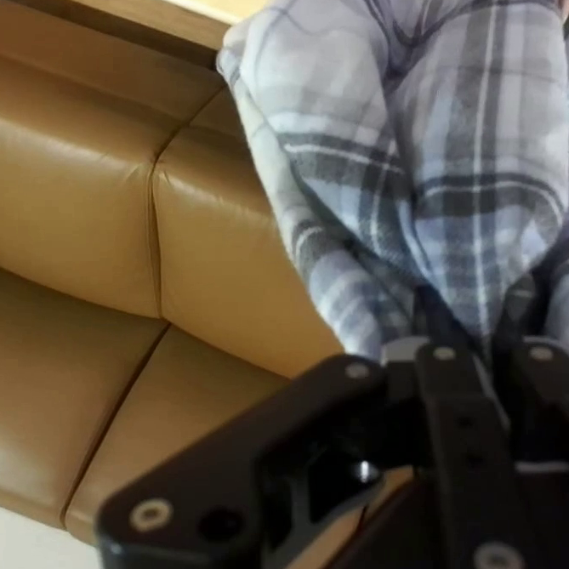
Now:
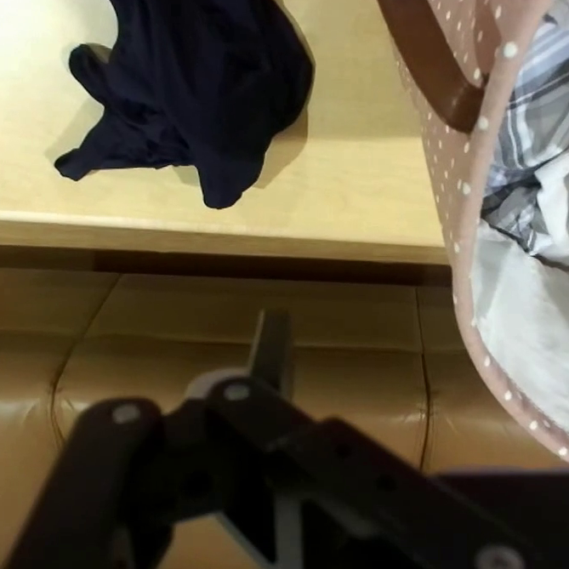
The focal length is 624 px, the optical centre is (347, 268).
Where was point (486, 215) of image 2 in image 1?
hidden
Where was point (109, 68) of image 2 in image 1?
out of view
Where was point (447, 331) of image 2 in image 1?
hidden
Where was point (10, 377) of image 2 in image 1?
[123, 139]
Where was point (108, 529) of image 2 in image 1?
on the gripper
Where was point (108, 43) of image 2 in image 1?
out of view
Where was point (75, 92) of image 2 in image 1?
out of view
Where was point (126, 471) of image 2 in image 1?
on the gripper
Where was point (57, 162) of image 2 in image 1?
out of view
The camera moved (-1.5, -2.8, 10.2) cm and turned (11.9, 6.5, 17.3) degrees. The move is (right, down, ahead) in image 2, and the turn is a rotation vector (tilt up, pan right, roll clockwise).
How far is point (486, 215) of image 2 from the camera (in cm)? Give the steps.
Same point in image 1: hidden, so can't triangulate
Depth by eye ≈ 48.7 cm
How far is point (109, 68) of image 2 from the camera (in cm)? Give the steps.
Same point in image 1: out of view, so can't triangulate
Depth by eye ≈ 62.5 cm
